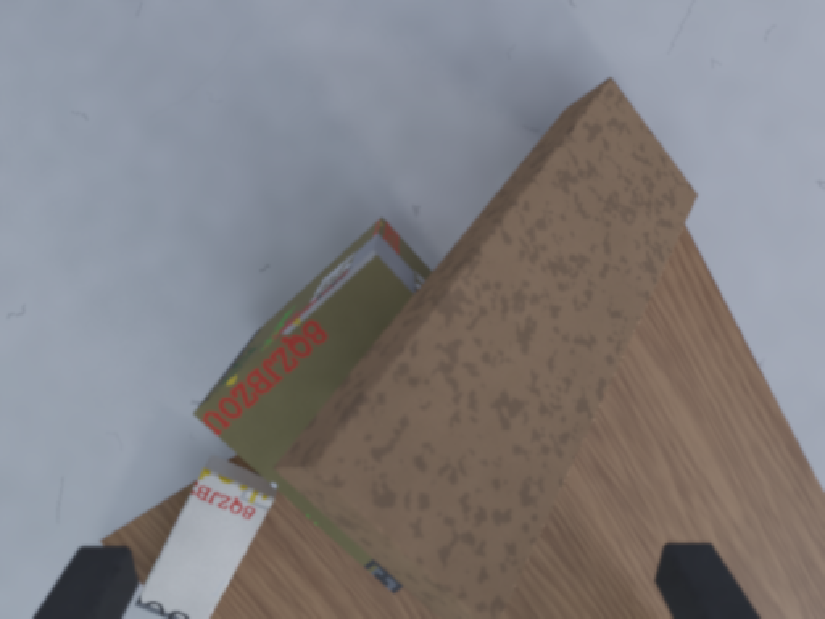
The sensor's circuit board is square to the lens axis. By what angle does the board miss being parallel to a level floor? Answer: 16°.
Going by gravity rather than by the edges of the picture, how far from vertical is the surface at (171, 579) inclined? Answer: 90°.
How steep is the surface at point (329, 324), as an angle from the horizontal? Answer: 0°.
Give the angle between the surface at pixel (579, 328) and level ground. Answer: 44°.
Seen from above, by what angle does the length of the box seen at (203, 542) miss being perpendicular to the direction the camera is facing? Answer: 61°.
